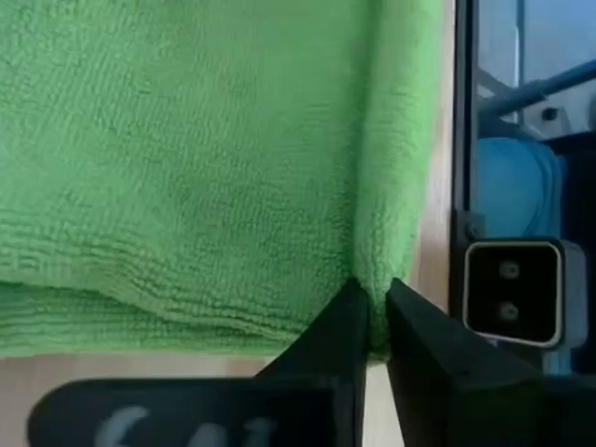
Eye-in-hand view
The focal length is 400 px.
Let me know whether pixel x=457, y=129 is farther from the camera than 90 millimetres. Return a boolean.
True
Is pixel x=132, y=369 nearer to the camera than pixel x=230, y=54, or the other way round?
pixel x=132, y=369
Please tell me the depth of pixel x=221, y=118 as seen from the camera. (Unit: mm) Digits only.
130
